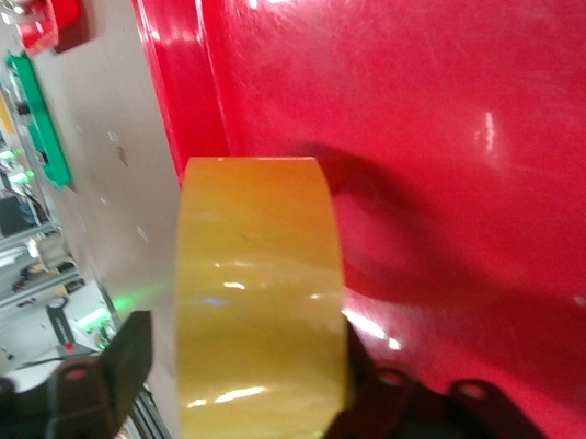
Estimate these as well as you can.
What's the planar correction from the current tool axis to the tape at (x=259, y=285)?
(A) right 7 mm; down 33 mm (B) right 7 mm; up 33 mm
B
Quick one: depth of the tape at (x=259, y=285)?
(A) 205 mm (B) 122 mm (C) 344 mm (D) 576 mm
B
